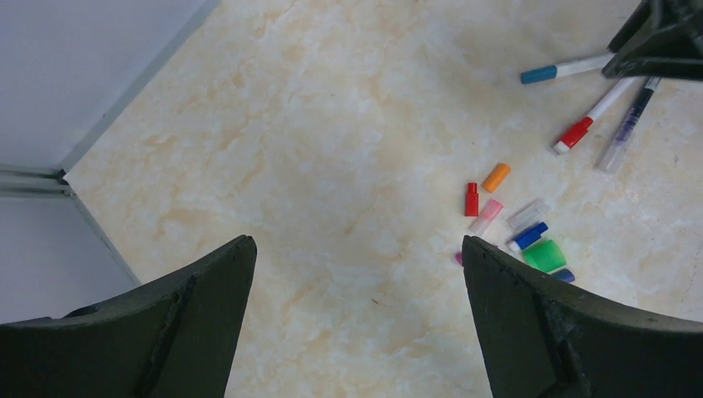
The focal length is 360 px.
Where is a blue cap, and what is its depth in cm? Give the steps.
Pixel: (545, 74)
Endpoints: (520, 79), (556, 70)
Span in pixels = sqrt((556 - 520)^2 + (79 - 70)^2) = 37 px
True span: about 3.4 cm
Distance from the camera = focal length * true span / span in pixels = 360 * 3.4 / 37 = 33.1 cm
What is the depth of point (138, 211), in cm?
44.3
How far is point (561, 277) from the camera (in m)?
0.336
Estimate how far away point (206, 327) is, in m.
0.100
